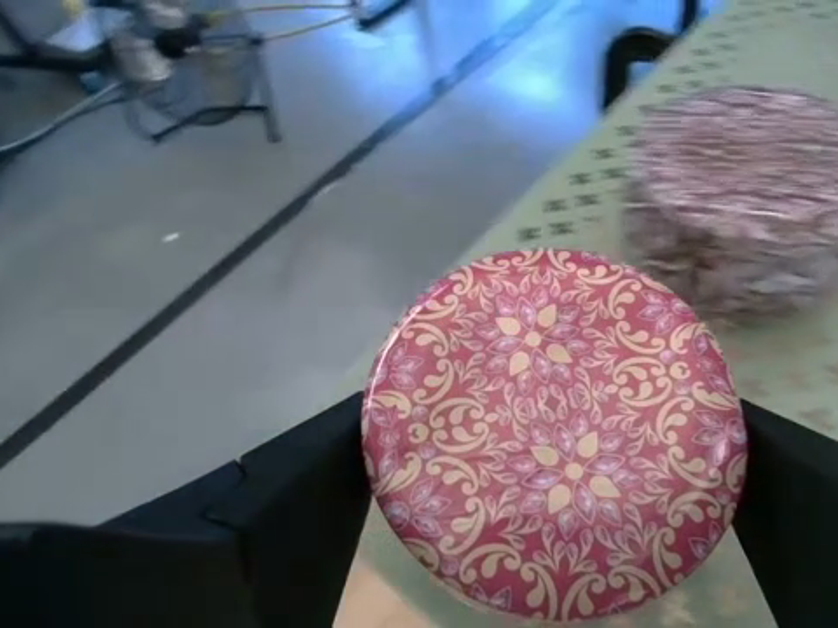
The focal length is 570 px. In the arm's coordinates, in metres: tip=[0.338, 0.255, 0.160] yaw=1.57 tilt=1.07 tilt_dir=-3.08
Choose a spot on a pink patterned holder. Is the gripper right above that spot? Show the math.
Pink patterned holder: at (762, 197)
Going straight down, the gripper lands at: (542, 417)
Error right in the picture ≈ 0.052 m
Error up in the picture ≈ 0.045 m
Picture right, in the arm's axes = (cos(yaw), sin(yaw)) = (cos(1.57), sin(1.57)) = (0.001, 1.000)
Picture up, in the arm's axes = (-sin(yaw), cos(yaw)) = (-1.000, 0.001)
Move = error right × picture right + error up × picture up = 0.052 × (0.001, 1.000) + 0.045 × (-1.000, 0.001) = (-0.045, 0.052) m
Target = tip + move = (0.338, 0.255) + (-0.045, 0.052) = (0.293, 0.307) m
Length of the move = √((-0.045)² + 0.052²) = 0.069 m
Lined up (within 0.02 m)? 0.069 ≥ 0.02, so no
